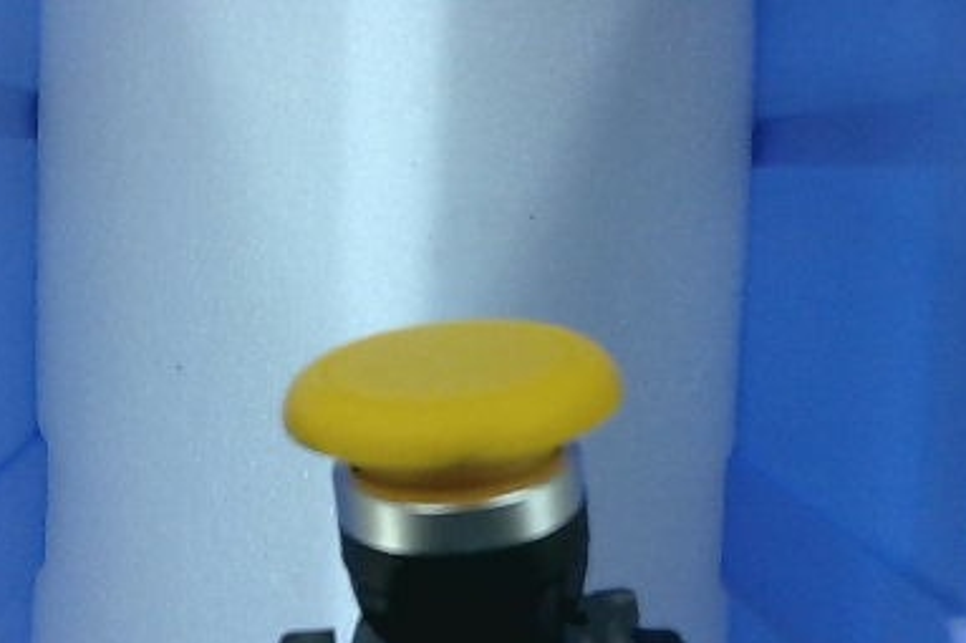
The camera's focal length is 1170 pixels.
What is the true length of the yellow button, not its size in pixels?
about 0.04 m
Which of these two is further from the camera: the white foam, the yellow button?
the white foam
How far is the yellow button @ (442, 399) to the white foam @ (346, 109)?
about 0.16 m
